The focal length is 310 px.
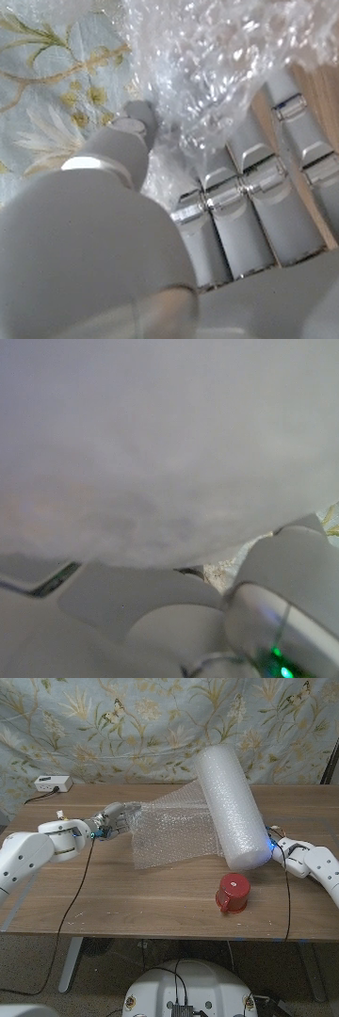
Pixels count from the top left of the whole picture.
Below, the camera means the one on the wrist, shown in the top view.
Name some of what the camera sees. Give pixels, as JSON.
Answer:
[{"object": "crumpled wrap", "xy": [227, 21]}]

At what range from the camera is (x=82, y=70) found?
57.3 centimetres

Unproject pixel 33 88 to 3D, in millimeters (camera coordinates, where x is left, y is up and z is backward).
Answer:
(207, 115, -538)

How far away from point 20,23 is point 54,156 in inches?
9.33

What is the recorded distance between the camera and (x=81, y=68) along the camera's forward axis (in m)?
0.573

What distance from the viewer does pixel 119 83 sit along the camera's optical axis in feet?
1.887

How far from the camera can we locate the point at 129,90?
0.573 metres

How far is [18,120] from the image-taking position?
505 mm

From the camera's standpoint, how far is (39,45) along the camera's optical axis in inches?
22.61

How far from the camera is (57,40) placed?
58.2 centimetres

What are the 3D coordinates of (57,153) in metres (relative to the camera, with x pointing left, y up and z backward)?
(0.162, 0.020, -0.499)

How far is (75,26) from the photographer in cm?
59.4
